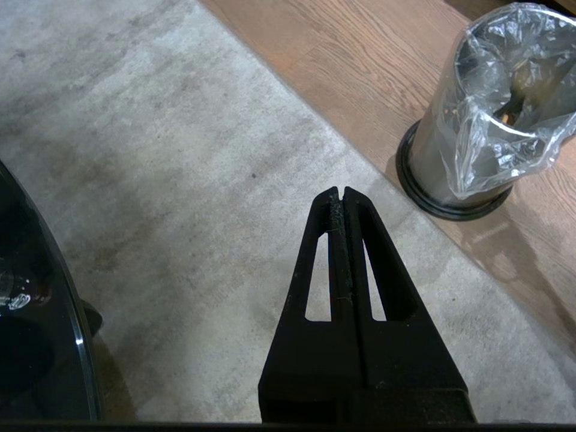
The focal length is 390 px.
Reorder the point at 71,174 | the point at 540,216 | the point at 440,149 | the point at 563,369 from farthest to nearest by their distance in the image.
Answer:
1. the point at 71,174
2. the point at 540,216
3. the point at 563,369
4. the point at 440,149

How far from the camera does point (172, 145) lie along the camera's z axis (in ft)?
2.756

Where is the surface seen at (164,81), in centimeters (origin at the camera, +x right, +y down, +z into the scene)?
(-27.6, -29.8, 89.0)

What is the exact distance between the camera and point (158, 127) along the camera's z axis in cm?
85.6

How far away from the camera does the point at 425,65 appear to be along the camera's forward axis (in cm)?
87.0

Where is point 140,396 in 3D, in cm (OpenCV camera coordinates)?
(-26.4, 32.3, 70.1)

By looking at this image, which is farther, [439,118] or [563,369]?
[563,369]

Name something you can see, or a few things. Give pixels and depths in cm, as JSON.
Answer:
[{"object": "trash bin", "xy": [464, 137], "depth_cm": 46.6}]

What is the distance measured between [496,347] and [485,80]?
0.467 m

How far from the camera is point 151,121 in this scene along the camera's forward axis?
862 mm

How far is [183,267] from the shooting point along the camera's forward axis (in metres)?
0.761

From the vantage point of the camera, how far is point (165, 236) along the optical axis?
0.783 metres

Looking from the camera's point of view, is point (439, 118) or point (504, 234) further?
point (504, 234)

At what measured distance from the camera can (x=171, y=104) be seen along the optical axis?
2.856ft

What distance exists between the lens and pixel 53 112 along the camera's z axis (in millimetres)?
888

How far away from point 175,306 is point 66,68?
61.4cm

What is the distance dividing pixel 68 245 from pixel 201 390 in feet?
1.290

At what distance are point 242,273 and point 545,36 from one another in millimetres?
610
